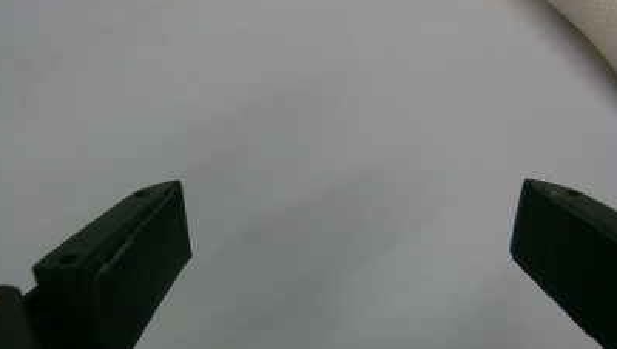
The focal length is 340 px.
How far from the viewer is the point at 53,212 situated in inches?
6.96

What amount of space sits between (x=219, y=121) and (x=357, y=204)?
0.328ft

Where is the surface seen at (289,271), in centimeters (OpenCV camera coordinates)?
(-1.0, 4.9, 17.1)

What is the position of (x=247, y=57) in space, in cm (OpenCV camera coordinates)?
(-4.4, -8.4, 24.1)

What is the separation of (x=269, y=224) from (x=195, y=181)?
5.0 cm

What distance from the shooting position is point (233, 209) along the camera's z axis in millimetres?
185

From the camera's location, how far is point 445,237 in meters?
0.185

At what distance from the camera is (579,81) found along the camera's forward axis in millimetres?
254

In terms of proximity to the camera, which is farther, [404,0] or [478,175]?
[404,0]

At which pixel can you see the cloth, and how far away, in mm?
(605,23), 239 mm

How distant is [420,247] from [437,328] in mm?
40

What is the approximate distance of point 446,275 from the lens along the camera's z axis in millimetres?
175

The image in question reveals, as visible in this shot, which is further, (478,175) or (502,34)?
(502,34)

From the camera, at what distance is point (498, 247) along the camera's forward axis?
18.4 centimetres

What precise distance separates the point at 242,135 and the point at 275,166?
30 mm

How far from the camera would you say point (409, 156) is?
0.210m

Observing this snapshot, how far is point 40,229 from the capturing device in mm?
172

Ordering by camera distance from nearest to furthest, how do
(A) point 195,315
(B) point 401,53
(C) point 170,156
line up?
1. (A) point 195,315
2. (C) point 170,156
3. (B) point 401,53
